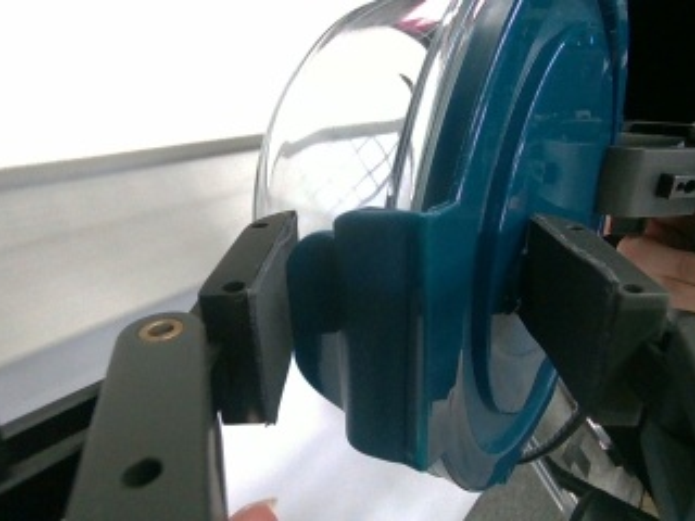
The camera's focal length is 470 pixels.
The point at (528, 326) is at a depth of 4 inches.
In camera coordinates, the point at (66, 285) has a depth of 13 inches.
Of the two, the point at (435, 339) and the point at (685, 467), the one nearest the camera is the point at (685, 467).
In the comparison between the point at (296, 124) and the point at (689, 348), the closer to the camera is the point at (689, 348).
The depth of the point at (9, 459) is 3 inches.
